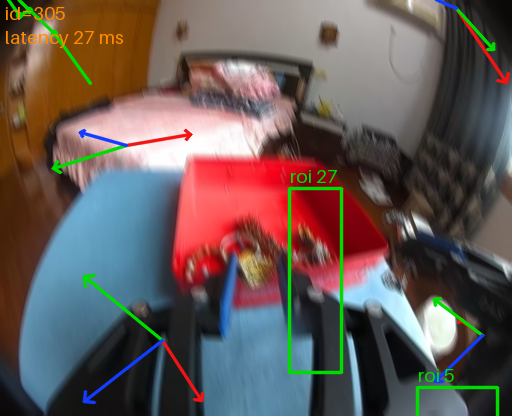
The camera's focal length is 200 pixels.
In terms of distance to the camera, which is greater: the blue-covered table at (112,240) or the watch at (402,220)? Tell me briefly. Looks like the blue-covered table.
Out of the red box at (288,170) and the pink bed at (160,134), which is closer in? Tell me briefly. It's the red box.
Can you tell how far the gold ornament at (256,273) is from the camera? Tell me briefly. Around 121 millimetres.
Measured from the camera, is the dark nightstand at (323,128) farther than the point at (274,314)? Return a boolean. true
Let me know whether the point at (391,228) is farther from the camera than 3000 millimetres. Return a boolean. false
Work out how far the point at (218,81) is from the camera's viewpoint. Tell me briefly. It's roughly 1158 millimetres from the lens.
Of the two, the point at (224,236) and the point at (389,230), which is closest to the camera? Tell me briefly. The point at (224,236) is closest.
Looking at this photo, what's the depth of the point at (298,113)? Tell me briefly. Estimated at 2057 millimetres.
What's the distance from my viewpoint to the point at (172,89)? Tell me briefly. It's 1867 millimetres away.
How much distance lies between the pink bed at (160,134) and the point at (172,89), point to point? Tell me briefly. That's roughly 1758 millimetres.
